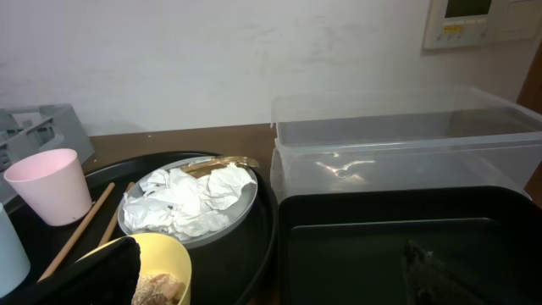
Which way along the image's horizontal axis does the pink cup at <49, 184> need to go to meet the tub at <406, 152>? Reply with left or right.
right

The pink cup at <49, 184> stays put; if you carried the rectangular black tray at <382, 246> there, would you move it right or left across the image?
left

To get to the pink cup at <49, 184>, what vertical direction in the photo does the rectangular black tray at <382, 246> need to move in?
up

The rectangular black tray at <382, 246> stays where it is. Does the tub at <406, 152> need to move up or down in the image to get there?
down

